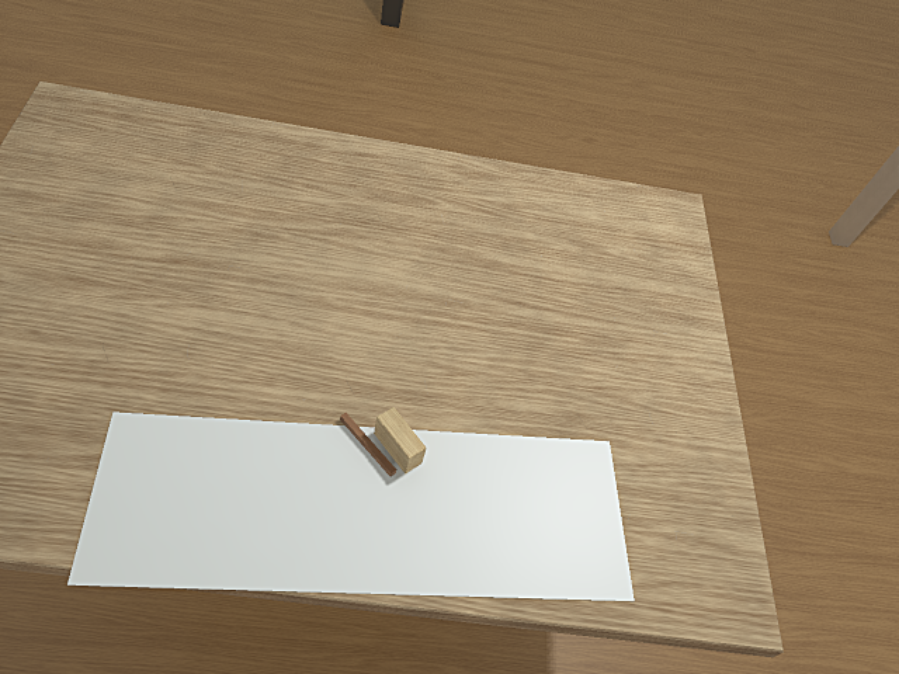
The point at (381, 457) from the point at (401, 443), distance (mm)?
38
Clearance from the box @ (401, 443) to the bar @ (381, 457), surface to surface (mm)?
8
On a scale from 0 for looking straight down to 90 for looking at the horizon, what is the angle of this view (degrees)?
36
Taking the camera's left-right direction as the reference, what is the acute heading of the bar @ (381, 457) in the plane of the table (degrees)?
48
